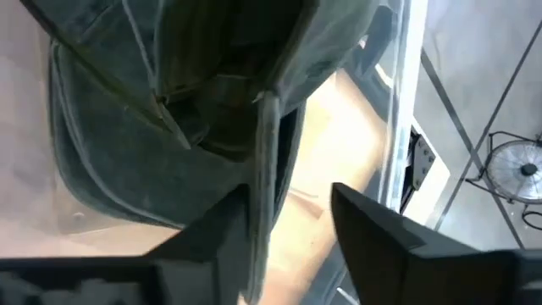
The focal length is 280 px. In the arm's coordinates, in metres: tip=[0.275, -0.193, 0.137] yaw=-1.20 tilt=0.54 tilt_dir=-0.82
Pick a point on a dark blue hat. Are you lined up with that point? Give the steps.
Dark blue hat: at (127, 161)
Going straight down, the gripper lands at: (194, 147)
Gap right in the image ≈ -0.055 m
Gap up in the image ≈ -0.006 m
Image right, in the arm's axes = (cos(yaw), sin(yaw)) = (cos(-1.20), sin(-1.20)) = (0.362, -0.932)
Image up, in the arm's axes = (-sin(yaw), cos(yaw)) = (0.932, 0.362)
Move = gap right · image right + gap up · image up = -0.055 · (0.362, -0.932) + (-0.006) · (0.932, 0.362) = (-0.026, 0.049) m
Goal = tip + move = (0.275, -0.193) + (-0.026, 0.049) = (0.249, -0.144) m
Length of the move = √((-0.026)² + 0.049²) = 0.055 m
Lined up (within 0.02 m)? 0.055 ≥ 0.02, so no
